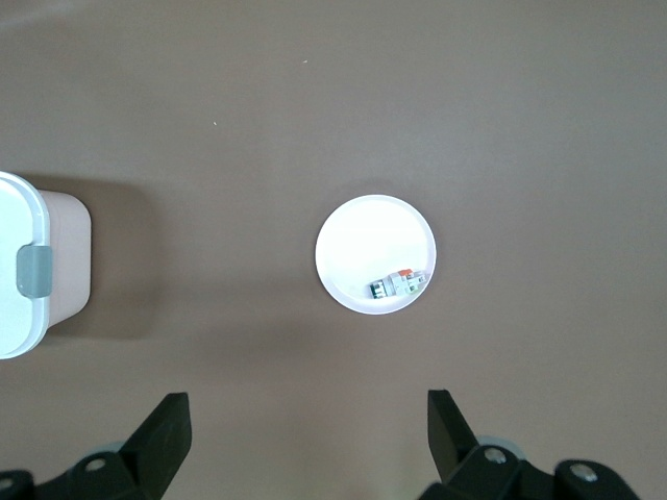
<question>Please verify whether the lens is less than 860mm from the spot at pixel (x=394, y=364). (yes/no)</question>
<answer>yes</answer>
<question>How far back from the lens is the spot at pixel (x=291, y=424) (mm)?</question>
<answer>Estimated at 666mm.</answer>
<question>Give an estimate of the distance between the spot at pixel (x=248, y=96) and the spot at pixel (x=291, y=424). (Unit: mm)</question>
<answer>Around 531mm, point to point.</answer>
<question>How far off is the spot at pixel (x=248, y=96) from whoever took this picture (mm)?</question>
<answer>Roughly 617mm.</answer>
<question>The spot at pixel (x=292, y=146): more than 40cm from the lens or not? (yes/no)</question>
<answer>yes</answer>
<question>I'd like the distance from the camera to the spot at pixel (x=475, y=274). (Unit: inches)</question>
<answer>Approximately 25.0in.</answer>
